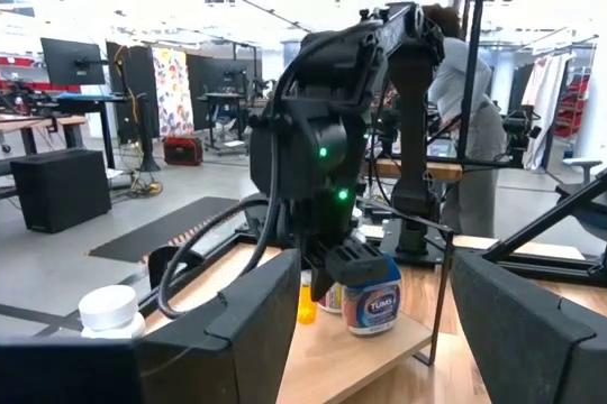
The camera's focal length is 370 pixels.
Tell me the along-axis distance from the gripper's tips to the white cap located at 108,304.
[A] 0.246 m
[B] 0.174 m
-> [B]
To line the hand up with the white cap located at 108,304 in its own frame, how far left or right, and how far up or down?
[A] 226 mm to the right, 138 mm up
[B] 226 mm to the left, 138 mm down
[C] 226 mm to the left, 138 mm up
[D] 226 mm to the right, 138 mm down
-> [B]
